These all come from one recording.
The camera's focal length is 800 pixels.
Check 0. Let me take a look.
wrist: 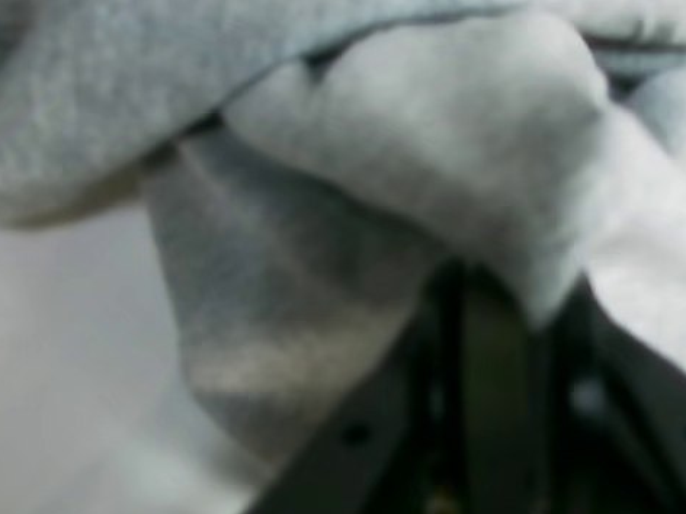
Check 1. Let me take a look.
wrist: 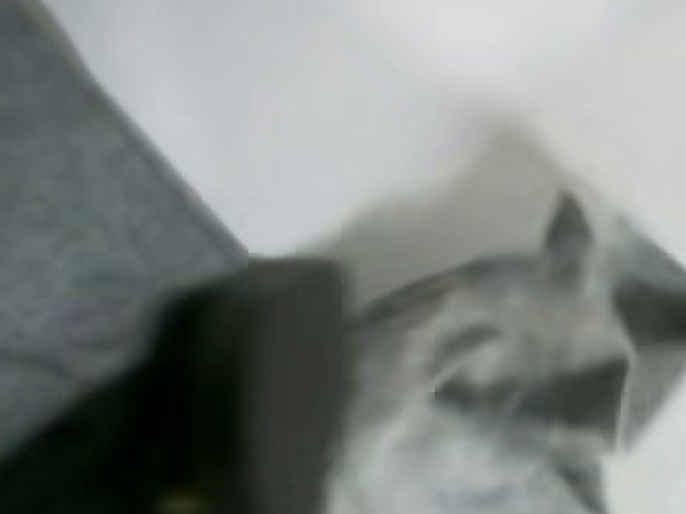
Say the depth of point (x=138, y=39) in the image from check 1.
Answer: Close to 29.3 cm.
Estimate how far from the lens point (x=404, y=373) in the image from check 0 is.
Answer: The camera is 9.5 cm from point (x=404, y=373) in the image from check 0.
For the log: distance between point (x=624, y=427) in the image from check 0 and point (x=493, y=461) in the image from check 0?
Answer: I get 1.6 cm.
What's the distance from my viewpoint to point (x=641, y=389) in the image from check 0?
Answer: Depth: 8.5 cm.
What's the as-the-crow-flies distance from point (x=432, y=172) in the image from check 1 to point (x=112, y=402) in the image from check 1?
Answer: Around 21.6 cm.
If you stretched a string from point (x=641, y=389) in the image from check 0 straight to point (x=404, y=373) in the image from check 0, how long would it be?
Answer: Roughly 2.8 cm.
